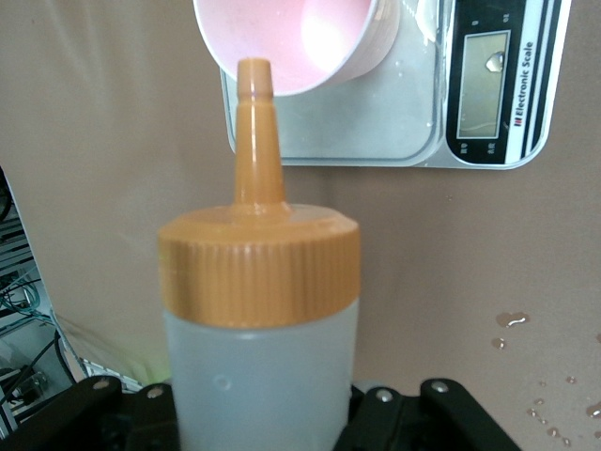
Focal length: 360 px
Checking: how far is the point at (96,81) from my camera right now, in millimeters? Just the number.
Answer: 358
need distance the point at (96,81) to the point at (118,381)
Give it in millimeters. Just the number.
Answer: 350
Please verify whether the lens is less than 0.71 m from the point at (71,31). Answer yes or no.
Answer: yes
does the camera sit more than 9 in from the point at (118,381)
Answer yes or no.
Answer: no
